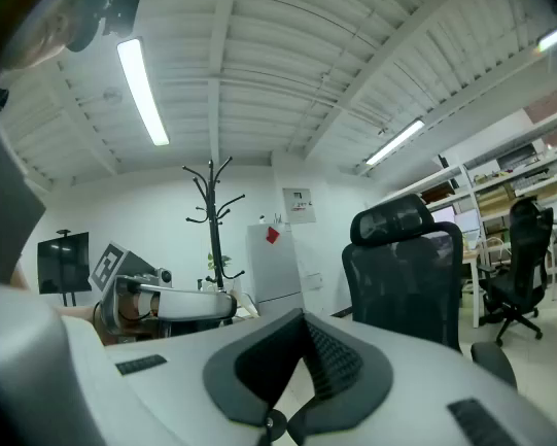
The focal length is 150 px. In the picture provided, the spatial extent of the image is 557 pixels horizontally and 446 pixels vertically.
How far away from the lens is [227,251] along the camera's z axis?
2.030m

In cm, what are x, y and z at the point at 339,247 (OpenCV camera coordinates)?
(96.8, 39.1, 234.1)

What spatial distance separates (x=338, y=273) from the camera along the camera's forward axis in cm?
217.5

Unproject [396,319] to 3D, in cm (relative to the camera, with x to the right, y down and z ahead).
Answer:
(42.8, 35.5, 40.8)

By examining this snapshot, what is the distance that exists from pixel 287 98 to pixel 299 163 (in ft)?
3.563

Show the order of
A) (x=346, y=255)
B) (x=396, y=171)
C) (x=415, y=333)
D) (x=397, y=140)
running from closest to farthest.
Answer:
(x=415, y=333), (x=346, y=255), (x=397, y=140), (x=396, y=171)

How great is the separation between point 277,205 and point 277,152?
911 millimetres

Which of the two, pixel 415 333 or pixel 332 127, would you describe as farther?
pixel 332 127

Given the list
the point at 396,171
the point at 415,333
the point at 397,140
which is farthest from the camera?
the point at 396,171

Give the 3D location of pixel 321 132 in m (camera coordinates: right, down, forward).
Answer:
(0.582, -1.311, 2.025)

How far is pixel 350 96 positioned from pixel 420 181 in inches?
64.62

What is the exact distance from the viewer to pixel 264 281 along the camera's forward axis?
1.537m

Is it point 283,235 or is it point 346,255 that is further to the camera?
point 283,235

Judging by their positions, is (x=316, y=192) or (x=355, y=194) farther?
(x=355, y=194)

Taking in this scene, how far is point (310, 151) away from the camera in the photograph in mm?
2374

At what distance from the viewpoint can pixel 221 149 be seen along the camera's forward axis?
2304 mm

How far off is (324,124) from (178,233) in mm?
2442

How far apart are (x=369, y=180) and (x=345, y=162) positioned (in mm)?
817

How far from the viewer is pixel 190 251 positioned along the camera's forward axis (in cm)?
190.4

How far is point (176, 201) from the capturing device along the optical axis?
2026 millimetres

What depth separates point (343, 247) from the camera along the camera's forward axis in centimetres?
237.4

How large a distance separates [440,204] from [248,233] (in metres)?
2.538

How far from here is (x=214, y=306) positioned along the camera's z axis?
147mm
